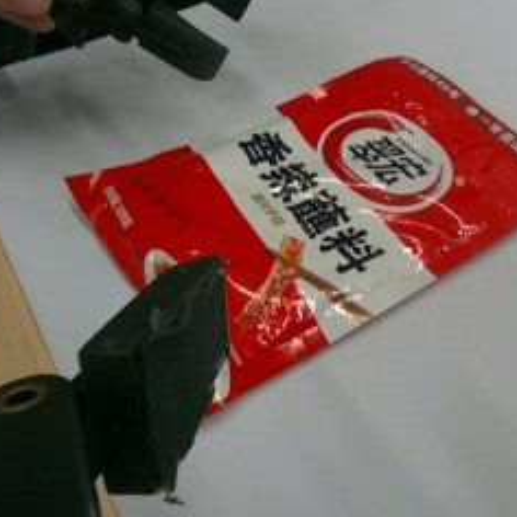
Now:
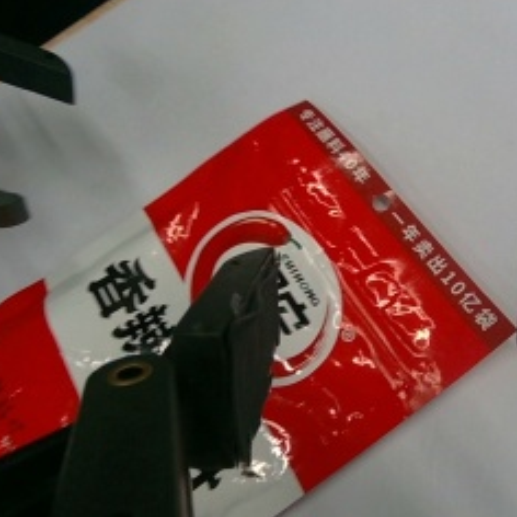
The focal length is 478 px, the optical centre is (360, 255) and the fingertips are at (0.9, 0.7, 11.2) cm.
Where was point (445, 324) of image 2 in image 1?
out of view
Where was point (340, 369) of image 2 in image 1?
[456, 200]
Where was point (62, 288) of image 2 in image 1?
[212, 146]
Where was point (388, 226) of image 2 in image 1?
[478, 125]
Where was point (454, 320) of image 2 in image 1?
out of view
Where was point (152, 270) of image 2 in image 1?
[288, 141]
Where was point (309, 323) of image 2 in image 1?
[428, 173]
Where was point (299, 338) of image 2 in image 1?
[421, 181]
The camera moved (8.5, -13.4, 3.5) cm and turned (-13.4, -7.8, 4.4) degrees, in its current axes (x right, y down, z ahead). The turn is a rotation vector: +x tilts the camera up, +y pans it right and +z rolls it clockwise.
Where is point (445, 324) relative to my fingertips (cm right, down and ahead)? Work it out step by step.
Same point in image 1: out of view, so can't triangulate
Estimated depth: about 19.0 cm
Right of the camera = (x - centre x) * depth / focal length = (445 - 360) * 19.0 / 478 = 3.4 cm
Down from the camera = (y - centre y) * depth / focal length = (324 - 255) * 19.0 / 478 = 2.7 cm
Offset = (right, down, depth) - fingertips = (3.4, 2.7, 19.0) - (0.9, 0.7, 11.2) = (2.5, 2.0, 7.8) cm
Would closing now pinch that exact spot? no
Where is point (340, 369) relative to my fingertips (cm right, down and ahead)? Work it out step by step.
Same point in image 1: (456, 200)
Lens distortion: small
With the camera's turn undone = (456, 200) rotated by (13.4, 7.8, -4.4) degrees = (525, 66)
Parallax in y = 66 - 369 = -303 px
Pixels from centre = 66 - 255 = -189 px
Depth = (focal length * move down - pixels from centre * move ahead) / parallax = (478 * (-13.4) - (-189) * 3.5) / (-303) = (-6405.2 - (-661.5)) / (-303) = -5743.7 / (-303) = 19.0 cm
Right of the camera = (x - centre x) * depth / focal length = (340 - 360) * 19.0 / 478 = -0.8 cm
Down from the camera = (y - centre y) * depth / focal length = (369 - 255) * 19.0 / 478 = 4.5 cm
Offset = (right, down, depth) - fingertips = (-0.8, 4.5, 19.0) - (0.9, 0.7, 11.2) = (-1.7, 3.8, 7.8) cm
Would closing now pinch that exact spot? no
